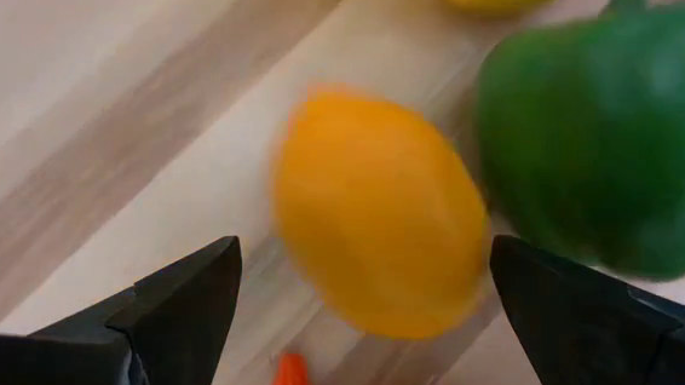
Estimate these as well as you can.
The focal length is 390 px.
- For this image, is the camera closer to point (314,131) or not, when compared with point (418,26)? (Y/N)
- Y
- For this image, is the camera closer to point (85,200) or not, when compared with point (491,333)? (Y/N)
- Y
- How much distance separates the camera from point (422,363)? (in centimeters)
- approximately 15.6 centimetres
- How far away from the viewer does point (276,251) sit? (in centimeters)
- approximately 14.8 centimetres
- How far apart, point to point, are point (85,200) and point (491,333)? (in centimeters)
- approximately 16.4 centimetres
